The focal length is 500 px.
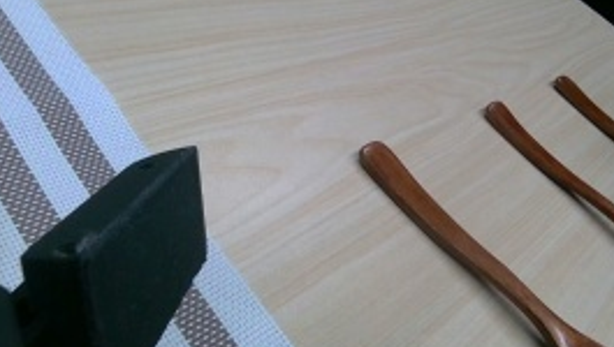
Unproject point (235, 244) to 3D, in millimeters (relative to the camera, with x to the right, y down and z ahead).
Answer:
(-25, 25, 185)

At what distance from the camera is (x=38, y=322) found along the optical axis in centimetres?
6.6

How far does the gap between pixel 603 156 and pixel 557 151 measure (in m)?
0.041

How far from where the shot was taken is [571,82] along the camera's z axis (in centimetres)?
34.0

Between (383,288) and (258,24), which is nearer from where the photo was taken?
(383,288)

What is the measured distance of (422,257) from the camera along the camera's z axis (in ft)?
0.675

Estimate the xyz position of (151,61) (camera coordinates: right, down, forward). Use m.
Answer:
(-0.068, -0.050, 0.231)

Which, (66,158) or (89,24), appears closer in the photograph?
(66,158)

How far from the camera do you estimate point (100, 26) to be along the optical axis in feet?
0.771

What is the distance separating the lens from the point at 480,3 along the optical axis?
1.309 ft

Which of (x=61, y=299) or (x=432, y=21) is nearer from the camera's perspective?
(x=61, y=299)

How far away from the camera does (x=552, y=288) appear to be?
21.7cm

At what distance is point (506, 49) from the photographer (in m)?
0.358

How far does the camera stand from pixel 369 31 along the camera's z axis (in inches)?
12.22

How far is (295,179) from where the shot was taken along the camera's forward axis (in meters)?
0.213

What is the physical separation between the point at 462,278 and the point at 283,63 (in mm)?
138

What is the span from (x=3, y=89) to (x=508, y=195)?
0.225 m

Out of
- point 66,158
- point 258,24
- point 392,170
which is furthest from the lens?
point 258,24

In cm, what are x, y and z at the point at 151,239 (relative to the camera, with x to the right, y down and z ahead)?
(-2.3, 1.0, 7.9)

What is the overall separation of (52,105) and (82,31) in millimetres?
48

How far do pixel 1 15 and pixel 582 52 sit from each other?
41.1 cm

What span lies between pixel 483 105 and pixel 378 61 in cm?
7.0

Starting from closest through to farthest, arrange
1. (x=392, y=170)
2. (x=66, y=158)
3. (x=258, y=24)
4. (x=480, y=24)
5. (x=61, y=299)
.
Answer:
1. (x=61, y=299)
2. (x=66, y=158)
3. (x=392, y=170)
4. (x=258, y=24)
5. (x=480, y=24)
